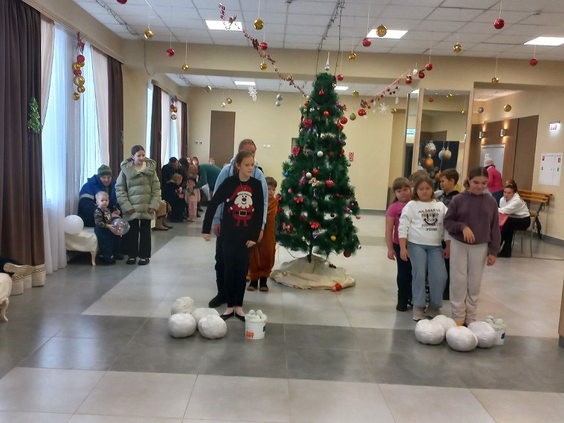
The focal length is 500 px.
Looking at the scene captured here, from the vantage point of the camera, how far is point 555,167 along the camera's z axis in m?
10.3

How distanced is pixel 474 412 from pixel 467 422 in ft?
0.49

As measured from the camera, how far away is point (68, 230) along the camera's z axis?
6.07 meters

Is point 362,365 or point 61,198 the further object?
point 61,198

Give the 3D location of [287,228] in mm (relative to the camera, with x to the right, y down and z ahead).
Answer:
(63, 194, 5787)

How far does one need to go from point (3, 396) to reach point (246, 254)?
2005mm

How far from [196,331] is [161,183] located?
7239 mm

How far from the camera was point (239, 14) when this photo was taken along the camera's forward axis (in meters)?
6.93

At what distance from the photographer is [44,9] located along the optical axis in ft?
18.2

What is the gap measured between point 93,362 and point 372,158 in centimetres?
1260

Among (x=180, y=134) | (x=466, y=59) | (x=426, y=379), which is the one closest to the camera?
(x=426, y=379)

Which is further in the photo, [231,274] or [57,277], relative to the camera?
[57,277]

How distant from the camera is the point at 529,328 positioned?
4.52 metres

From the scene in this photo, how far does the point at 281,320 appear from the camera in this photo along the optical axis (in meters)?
4.39

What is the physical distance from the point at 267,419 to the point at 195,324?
4.49 feet

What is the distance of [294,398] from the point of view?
292 cm

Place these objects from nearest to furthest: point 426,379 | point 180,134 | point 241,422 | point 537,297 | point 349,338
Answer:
1. point 241,422
2. point 426,379
3. point 349,338
4. point 537,297
5. point 180,134

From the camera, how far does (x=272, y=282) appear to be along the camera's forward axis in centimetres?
578

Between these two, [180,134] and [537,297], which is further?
[180,134]

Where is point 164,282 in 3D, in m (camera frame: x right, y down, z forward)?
(-1.31, 0.79, 5.54)

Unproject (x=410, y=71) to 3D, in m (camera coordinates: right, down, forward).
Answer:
(2.32, -2.54, 9.07)

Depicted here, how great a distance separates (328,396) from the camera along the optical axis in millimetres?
2971

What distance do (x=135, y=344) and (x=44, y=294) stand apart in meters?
1.80
